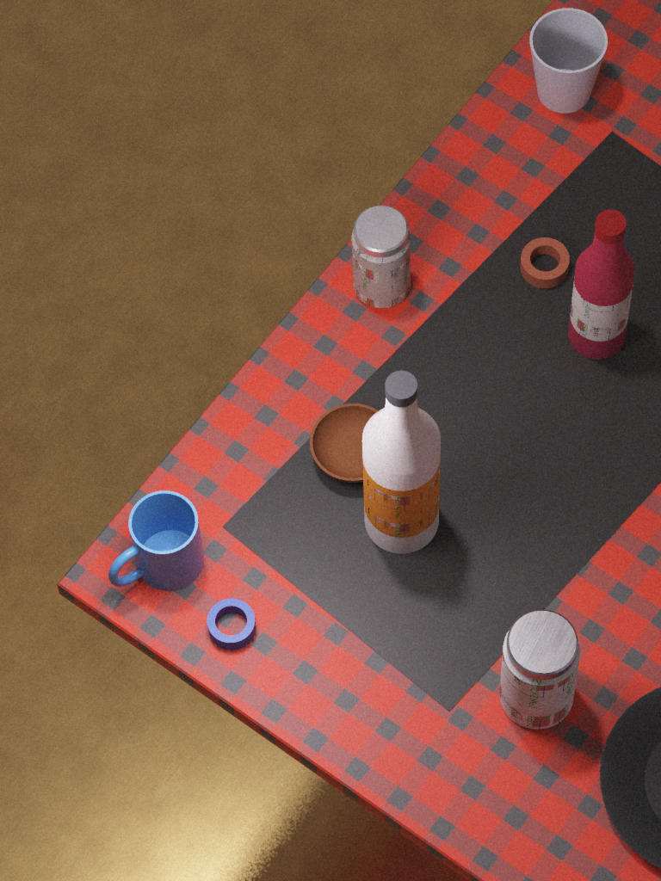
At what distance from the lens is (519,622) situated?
270.8cm

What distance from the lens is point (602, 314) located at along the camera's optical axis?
2.904m

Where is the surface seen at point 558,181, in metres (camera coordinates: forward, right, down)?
(3.090, 0.247, -0.281)

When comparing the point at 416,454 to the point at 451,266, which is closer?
the point at 416,454

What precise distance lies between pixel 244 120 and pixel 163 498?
145.8 centimetres

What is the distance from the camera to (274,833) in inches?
146.28

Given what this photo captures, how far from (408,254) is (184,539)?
375 millimetres

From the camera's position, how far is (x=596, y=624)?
2860 mm

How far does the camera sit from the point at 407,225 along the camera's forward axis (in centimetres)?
293.0

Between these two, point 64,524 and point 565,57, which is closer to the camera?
point 565,57

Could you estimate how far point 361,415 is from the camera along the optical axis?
116.17 inches

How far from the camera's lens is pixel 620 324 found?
115.66 inches

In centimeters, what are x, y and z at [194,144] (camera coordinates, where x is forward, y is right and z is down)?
(418.4, -20.0, -43.4)

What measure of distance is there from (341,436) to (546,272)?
0.936 ft

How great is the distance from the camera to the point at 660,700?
280.8cm

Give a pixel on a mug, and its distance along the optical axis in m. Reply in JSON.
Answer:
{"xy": [162, 543], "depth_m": 2.907}

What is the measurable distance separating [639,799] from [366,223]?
651mm

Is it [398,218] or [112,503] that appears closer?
[398,218]
